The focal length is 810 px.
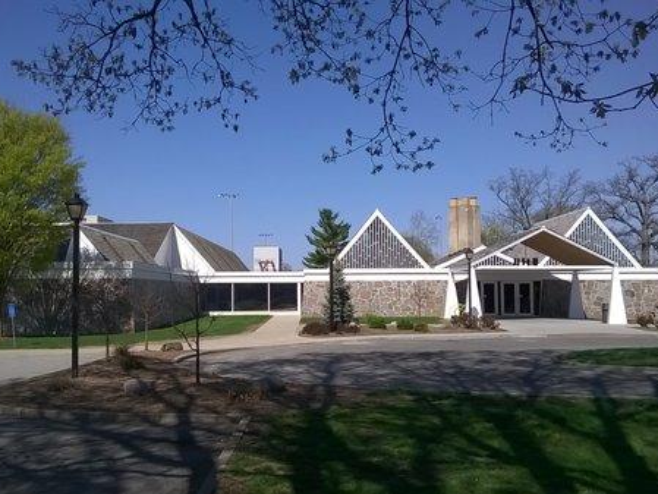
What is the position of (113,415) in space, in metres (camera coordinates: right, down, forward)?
(-3.01, 2.36, 11.24)

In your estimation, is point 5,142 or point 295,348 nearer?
point 295,348

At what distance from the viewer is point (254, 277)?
187ft

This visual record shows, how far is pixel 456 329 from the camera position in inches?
1386

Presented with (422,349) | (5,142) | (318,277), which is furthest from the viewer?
(318,277)

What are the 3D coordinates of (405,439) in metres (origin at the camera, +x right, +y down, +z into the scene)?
(0.82, 2.07, 8.78)

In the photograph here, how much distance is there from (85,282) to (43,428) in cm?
2665

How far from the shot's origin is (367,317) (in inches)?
1603

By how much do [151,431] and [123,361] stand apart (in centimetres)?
653

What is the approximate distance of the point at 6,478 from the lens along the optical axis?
7691 millimetres

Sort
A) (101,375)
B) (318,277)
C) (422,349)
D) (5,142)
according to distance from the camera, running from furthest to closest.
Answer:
(318,277)
(5,142)
(422,349)
(101,375)

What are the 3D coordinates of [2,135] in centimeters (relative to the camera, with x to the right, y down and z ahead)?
(-1310, -447, 3207)

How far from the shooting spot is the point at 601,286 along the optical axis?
46.3 meters

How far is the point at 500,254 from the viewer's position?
1846 inches

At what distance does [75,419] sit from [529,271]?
1525 inches

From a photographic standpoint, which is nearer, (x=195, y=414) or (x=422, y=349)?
(x=195, y=414)

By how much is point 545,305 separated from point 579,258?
4976 millimetres

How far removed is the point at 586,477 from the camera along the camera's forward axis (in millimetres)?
7416

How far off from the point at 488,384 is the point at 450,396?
2.14 metres

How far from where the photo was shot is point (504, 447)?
27.6 ft

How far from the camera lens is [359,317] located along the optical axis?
44656 millimetres

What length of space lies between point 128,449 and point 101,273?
2879cm

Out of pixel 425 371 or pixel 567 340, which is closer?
pixel 425 371
